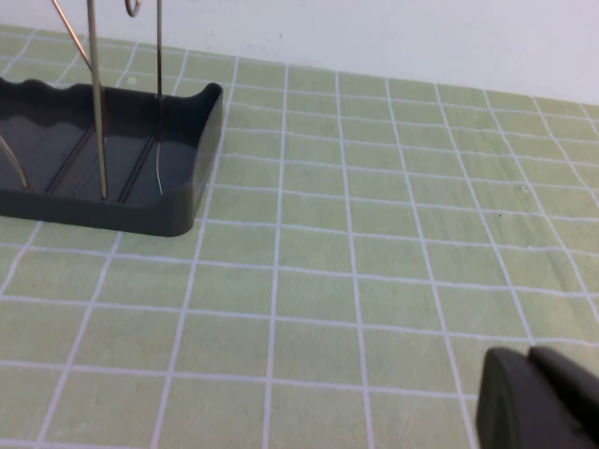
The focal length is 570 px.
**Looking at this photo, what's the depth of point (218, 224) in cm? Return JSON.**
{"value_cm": 37.0}

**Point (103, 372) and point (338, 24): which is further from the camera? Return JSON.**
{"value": "point (338, 24)"}

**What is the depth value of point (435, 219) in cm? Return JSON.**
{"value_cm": 40.0}

